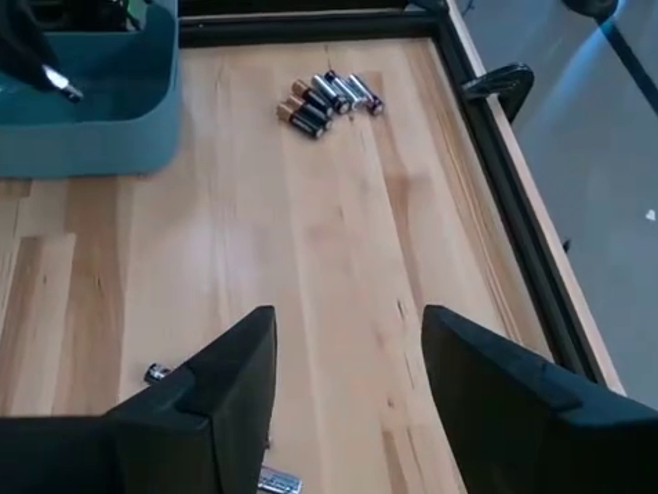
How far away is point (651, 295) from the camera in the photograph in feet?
4.42

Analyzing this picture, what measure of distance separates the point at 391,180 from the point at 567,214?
4.168 ft

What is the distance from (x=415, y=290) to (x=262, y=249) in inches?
5.04

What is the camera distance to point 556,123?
1649mm

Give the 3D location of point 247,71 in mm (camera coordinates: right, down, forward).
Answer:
(-86, -184, 463)

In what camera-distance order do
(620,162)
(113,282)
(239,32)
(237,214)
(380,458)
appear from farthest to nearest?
(620,162) → (239,32) → (237,214) → (113,282) → (380,458)

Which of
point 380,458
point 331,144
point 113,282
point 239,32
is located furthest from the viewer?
point 239,32

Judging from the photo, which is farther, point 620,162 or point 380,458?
point 620,162

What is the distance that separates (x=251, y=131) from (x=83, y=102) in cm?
16.9

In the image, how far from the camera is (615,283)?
135.7cm

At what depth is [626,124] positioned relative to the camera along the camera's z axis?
167.3cm

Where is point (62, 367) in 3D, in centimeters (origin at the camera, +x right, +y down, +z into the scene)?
(-19.0, 8.6, 30.8)

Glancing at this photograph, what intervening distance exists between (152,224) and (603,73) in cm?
200.3

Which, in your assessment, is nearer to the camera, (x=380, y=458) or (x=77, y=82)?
(x=380, y=458)

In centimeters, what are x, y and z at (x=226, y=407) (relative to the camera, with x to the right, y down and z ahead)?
(-1.5, 2.3, 6.4)

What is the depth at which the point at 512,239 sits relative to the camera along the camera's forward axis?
38.7 centimetres

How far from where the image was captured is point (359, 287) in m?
0.36

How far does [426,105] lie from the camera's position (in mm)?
457

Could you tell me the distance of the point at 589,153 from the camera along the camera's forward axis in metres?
1.59

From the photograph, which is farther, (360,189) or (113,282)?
(360,189)

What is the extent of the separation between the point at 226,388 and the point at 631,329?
152.4cm

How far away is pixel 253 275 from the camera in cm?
35.4

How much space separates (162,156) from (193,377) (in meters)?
0.35
